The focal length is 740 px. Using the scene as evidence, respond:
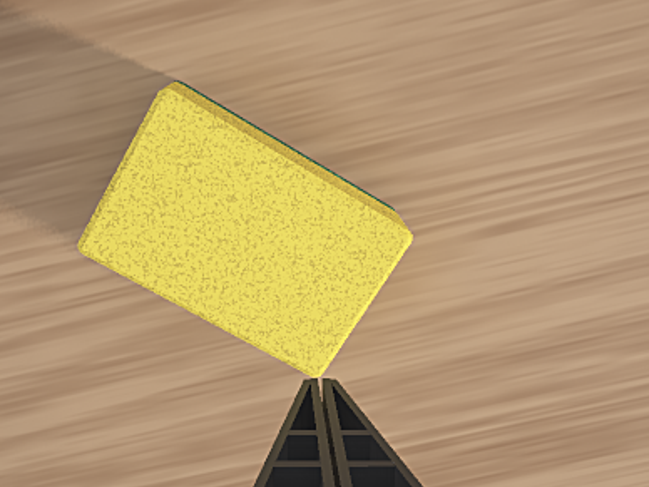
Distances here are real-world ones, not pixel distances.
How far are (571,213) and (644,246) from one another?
0.032 metres

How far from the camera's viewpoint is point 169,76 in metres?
0.258

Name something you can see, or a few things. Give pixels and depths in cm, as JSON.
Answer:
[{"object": "sponge", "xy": [245, 230], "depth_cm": 23.8}]

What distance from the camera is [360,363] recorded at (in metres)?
0.294

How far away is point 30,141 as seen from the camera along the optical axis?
0.260 m

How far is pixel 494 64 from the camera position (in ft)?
0.874

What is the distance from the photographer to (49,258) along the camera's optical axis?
0.272 m

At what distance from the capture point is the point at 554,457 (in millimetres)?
313

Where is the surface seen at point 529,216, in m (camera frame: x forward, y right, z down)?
(0.283, 0.076, -0.010)

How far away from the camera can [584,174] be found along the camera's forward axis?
0.280 m

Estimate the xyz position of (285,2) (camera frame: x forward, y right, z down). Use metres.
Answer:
(0.255, -0.014, -0.081)

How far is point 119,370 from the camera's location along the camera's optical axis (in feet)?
0.942
